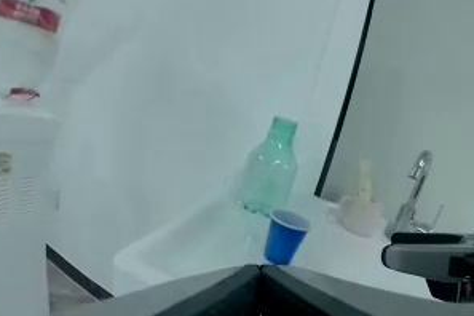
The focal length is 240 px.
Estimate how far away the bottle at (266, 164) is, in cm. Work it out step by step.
Physical size ≈ 12.0 cm
Edges: (248, 159), (296, 173)
Size in the image = √((296 - 248)² + (173 - 159)²) = 50 px
Distance = focal length · physical size / size in the image = 240 · 12.0 / 50 = 57.6 cm
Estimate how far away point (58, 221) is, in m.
0.952
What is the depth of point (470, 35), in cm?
71.5
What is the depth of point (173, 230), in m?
0.336
